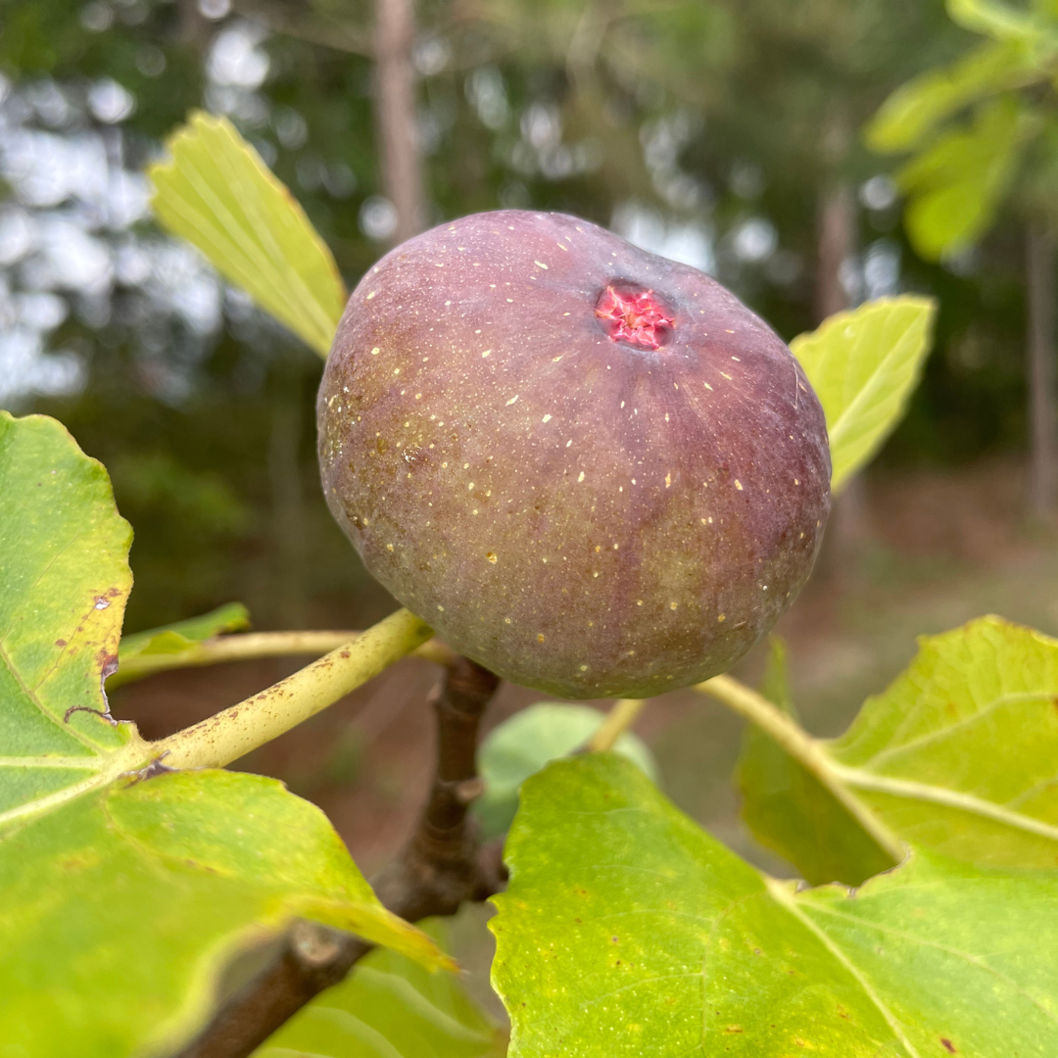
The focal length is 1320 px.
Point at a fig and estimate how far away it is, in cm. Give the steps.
Pixel: (571, 456)
Endpoints: (352, 300), (788, 604)
Size in pixels = sqrt((788 - 352)^2 + (604 - 300)^2) = 532 px
Physical size: about 4.6 cm
Distance from the camera = focal length * physical size / size in pixels = 1320 * 4.6 / 532 = 11.4 cm
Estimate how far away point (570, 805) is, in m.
0.12
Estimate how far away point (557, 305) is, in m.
0.12
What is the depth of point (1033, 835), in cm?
13.7
